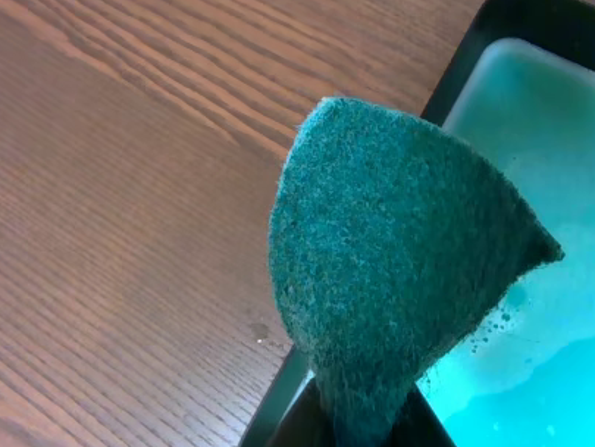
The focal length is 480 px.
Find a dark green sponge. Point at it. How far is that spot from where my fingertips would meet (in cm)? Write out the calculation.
Where the fingertips would meet: at (356, 403), depth: about 9.5 cm
Dark green sponge: at (407, 235), depth: about 7.5 cm
Forward = object depth - fingertip depth = 7.5 - 9.5 = -2.0 cm
Right of the fingertips: about 0.8 cm
Down from the fingertips: about -3.3 cm
Distance = sqrt(forward^2 + right^2 + down^2) = sqrt((-2.0)^2 + 0.8^2 + (-3.3)^2) = 3.9 cm
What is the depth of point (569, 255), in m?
0.236
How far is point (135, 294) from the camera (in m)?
0.253
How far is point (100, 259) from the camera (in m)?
0.257
